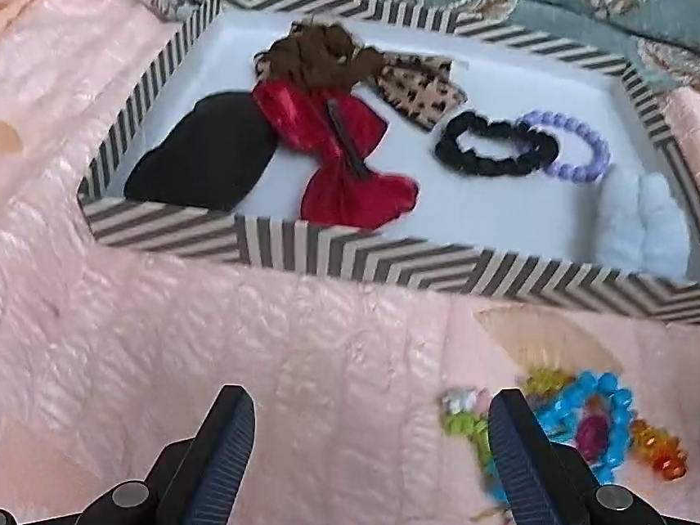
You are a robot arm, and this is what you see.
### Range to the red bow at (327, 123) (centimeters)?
The red bow at (327, 123) sits about 25.5 cm away.

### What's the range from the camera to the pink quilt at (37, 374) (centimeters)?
Roughly 17.7 cm.

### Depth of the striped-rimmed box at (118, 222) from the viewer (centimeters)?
It's about 20.5 cm away.

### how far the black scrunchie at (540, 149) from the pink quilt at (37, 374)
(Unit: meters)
I'd say 0.284 m.

